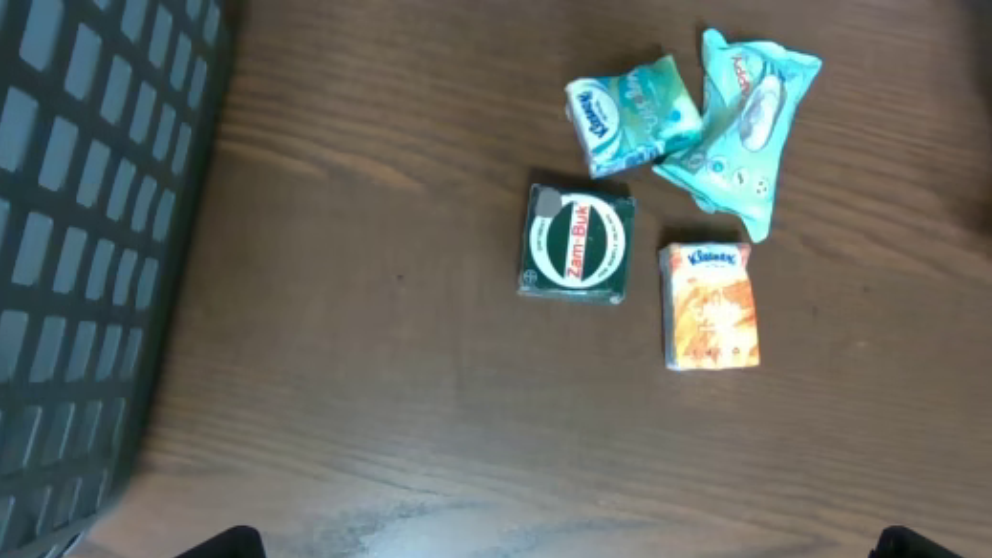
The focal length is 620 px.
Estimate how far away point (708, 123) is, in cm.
37.0
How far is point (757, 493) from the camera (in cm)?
38.5
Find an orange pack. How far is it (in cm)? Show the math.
Location: (708, 289)
Edge pixels: (705, 243), (713, 367)
Size in pixels = sqrt((713 - 705)**2 + (367 - 243)**2) = 124 px
Actual size ~ 7.2 cm
Distance = focal length * actual size / size in pixels = 620 * 7.2 / 124 = 36.0 cm
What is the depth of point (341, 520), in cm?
36.3
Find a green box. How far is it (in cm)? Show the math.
Location: (582, 220)
Edge pixels: (570, 298), (583, 192)
Size in pixels = sqrt((583 - 570)**2 + (298 - 192)**2) = 107 px
Actual size ~ 6.3 cm
Distance = focal length * actual size / size in pixels = 620 * 6.3 / 107 = 36.5 cm
